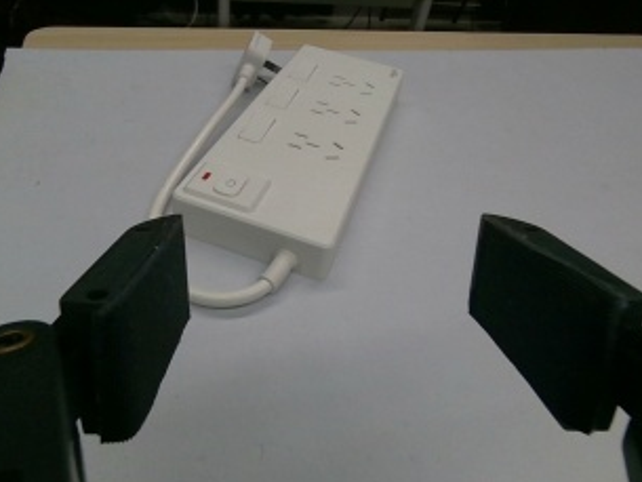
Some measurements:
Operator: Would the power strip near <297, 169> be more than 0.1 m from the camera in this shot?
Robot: Yes
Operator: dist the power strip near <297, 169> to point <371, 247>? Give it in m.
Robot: 0.060 m
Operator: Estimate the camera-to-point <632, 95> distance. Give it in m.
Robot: 0.454 m
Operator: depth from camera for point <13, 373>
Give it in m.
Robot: 0.060 m
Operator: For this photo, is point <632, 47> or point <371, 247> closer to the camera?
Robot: Point <371, 247>
